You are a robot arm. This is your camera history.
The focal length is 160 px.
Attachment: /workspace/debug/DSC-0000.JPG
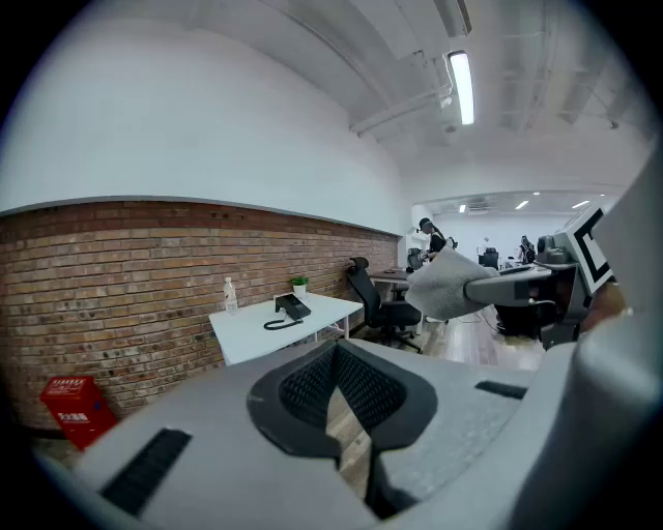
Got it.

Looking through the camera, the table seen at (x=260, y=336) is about 610 millimeters away.
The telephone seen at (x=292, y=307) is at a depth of 839 millimeters.
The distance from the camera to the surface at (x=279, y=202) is 1052 millimeters.
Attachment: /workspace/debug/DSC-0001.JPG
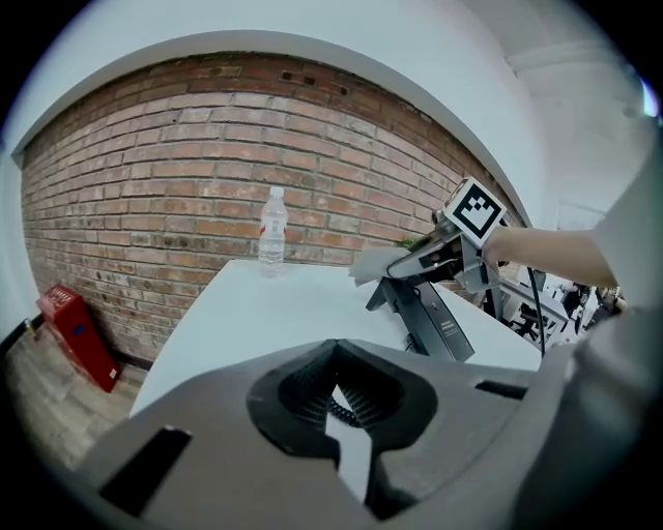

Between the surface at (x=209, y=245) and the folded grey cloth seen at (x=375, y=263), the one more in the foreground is the folded grey cloth seen at (x=375, y=263).
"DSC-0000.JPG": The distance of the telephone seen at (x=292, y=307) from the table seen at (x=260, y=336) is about 257 millimeters.
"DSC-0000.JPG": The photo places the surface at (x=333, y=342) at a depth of 100 millimeters.
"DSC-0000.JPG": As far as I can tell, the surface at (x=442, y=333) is 1756 millimeters from the camera.
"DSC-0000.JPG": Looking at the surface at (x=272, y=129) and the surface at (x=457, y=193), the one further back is the surface at (x=457, y=193).
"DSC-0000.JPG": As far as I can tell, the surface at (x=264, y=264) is 1125 millimeters from the camera.
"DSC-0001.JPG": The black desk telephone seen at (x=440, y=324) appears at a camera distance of 228 millimeters.
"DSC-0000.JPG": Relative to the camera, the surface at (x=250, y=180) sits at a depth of 879 millimeters.
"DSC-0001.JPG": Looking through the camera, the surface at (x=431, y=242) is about 218 millimeters away.
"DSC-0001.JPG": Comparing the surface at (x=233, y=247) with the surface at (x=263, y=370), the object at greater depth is the surface at (x=233, y=247).
